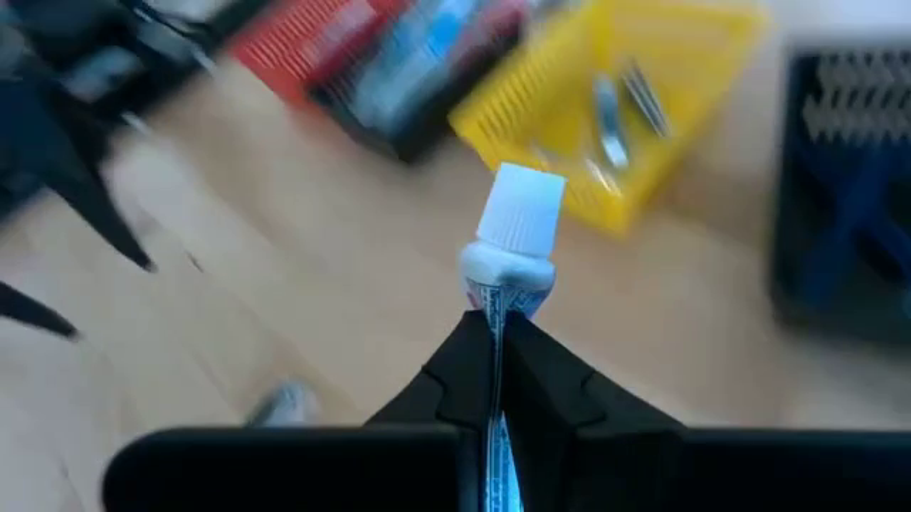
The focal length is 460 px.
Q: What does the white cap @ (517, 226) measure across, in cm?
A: 1.7
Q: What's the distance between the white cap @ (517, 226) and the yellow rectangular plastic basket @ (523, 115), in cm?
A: 21.8
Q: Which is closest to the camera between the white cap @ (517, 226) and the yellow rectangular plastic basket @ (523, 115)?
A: white cap
